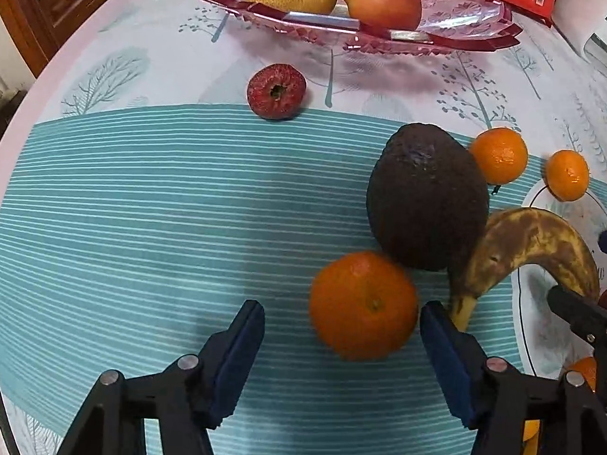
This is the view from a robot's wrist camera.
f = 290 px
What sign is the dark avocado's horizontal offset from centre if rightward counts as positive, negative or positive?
positive
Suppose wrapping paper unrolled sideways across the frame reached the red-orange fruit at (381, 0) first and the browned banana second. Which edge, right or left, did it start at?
left
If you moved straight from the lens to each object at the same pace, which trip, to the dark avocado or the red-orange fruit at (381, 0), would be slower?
the red-orange fruit
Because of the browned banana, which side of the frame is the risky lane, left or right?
right
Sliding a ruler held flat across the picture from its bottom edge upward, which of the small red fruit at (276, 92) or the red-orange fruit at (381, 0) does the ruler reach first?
the small red fruit
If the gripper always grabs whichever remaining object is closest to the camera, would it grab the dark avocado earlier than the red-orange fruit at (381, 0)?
yes
